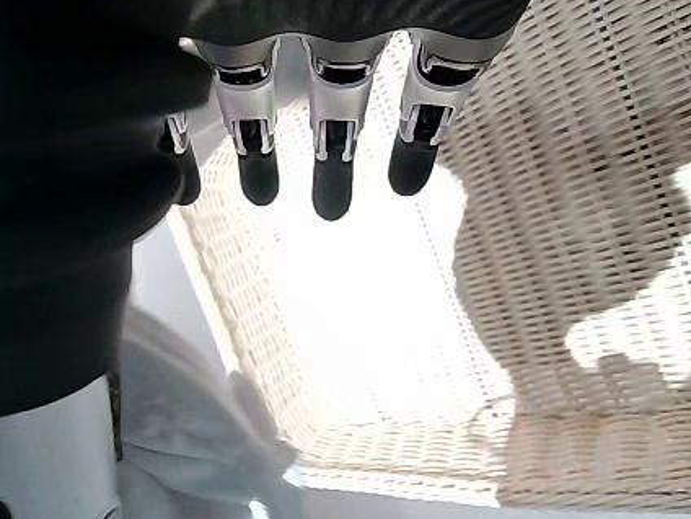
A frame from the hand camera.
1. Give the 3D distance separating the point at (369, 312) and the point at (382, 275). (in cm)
3.4cm
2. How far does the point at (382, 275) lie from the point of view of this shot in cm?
39.7cm
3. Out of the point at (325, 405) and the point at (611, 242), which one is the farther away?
The point at (325, 405)
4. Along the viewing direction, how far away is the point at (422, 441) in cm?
39.1cm
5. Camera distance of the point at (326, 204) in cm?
19.3cm
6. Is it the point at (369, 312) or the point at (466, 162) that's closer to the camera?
The point at (466, 162)
